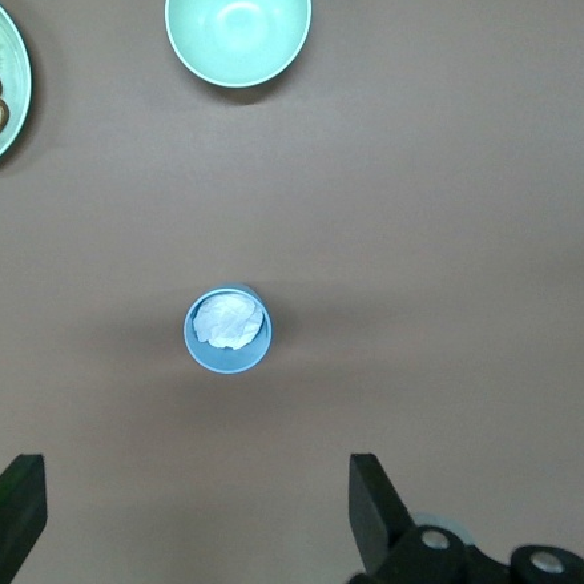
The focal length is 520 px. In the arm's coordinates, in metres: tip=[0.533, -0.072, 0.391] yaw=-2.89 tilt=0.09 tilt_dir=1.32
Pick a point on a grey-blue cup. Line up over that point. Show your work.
Grey-blue cup: pixel (229, 330)
Spot straight below the gripper: (238, 266)
Error right in the picture ≈ -0.008 m
Error up in the picture ≈ -0.060 m
Picture right, in the arm's axes = (cos(yaw), sin(yaw)) = (cos(-2.89), sin(-2.89)) = (-0.969, -0.249)
Picture up, in the arm's axes = (-sin(yaw), cos(yaw)) = (0.249, -0.969)
Move = error right × picture right + error up × picture up = -0.008 × (-0.969, -0.249) + (-0.060) × (0.249, -0.969) = (-0.007, 0.060) m
New position = tip + move = (0.533, -0.072) + (-0.007, 0.060) = (0.526, -0.012) m
Distance to move = √((-0.007)² + 0.060²) = 0.060 m
Lined up before moving (within 0.02 m)? 0.060 ≥ 0.02, so no
